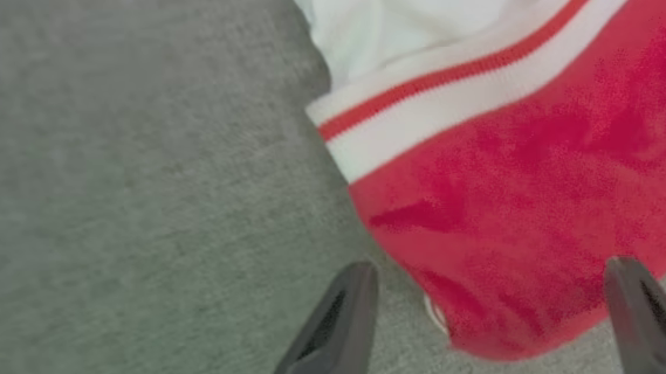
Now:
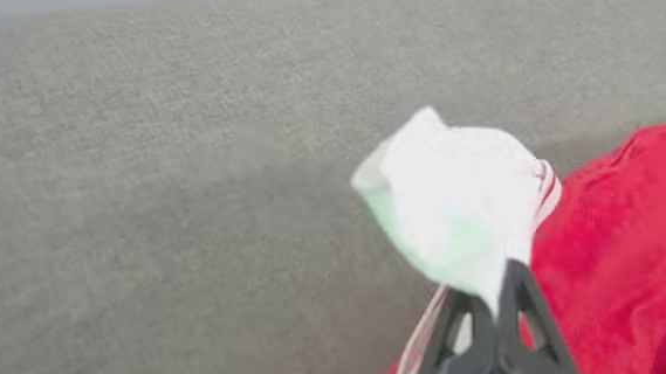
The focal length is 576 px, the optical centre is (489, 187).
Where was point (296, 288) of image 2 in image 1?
out of view
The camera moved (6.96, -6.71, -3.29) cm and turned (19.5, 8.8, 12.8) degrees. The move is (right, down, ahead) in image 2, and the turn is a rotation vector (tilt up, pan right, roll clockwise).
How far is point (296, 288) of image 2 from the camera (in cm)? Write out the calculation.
Match in image 1: out of view, so can't triangulate
Estimated depth ≈ 25.5 cm
